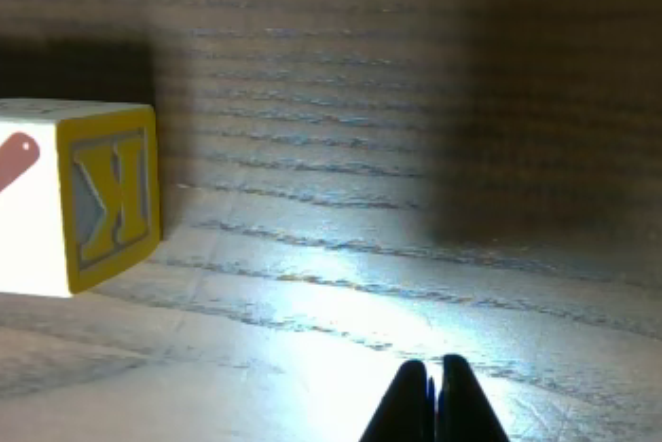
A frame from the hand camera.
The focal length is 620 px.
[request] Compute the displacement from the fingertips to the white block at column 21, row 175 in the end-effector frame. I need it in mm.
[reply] Left 64 mm; up 32 mm; forward 17 mm.
